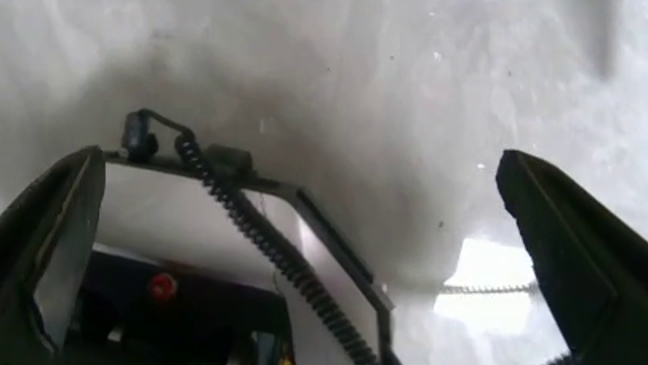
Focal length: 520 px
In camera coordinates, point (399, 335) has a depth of 77 centimetres.
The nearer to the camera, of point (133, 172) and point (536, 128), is point (133, 172).
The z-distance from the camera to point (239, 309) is 53 centimetres.
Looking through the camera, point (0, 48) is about 75 centimetres away.
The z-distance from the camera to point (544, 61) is 69 centimetres.
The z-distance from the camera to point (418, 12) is 70 centimetres.
